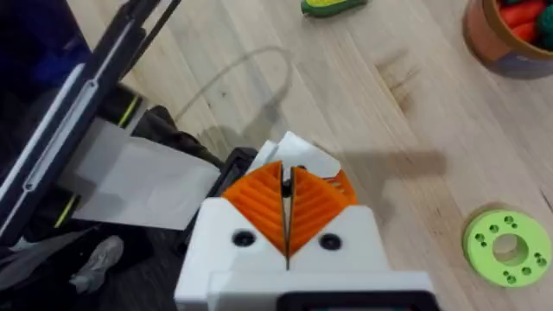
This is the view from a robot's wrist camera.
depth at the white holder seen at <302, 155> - 10 inches
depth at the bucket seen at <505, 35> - 12 inches
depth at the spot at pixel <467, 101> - 16 inches
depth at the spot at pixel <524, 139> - 15 inches
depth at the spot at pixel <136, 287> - 57 inches
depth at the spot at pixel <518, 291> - 15 inches
